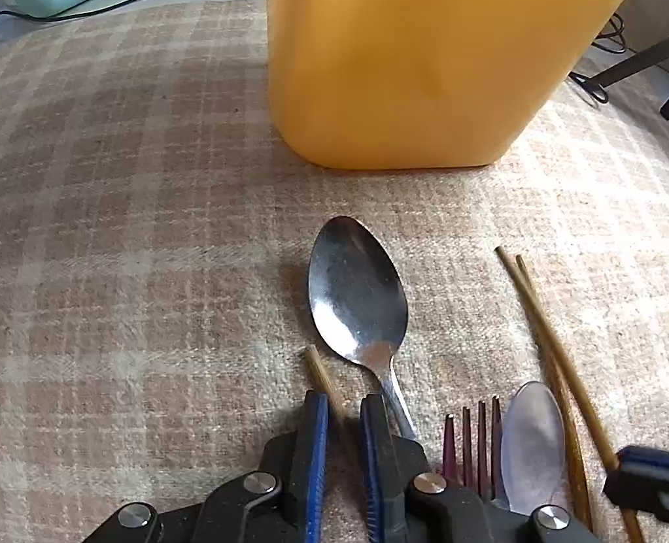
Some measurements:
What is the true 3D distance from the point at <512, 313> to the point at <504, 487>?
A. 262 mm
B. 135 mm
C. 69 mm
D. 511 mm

C.

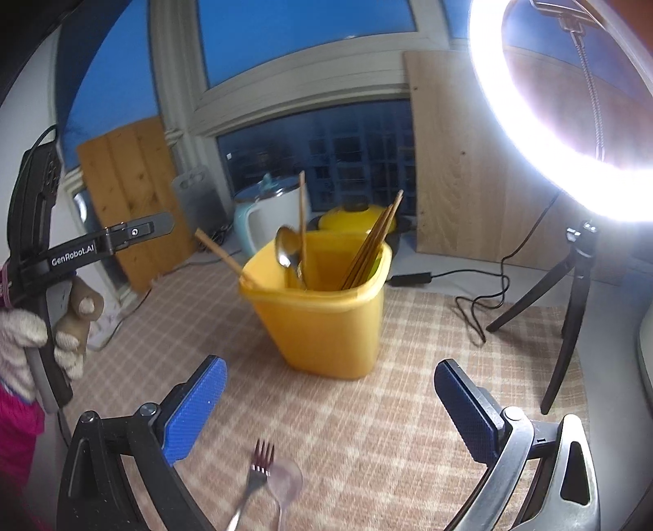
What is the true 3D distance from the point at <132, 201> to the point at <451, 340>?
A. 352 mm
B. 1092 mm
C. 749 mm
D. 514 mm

C.

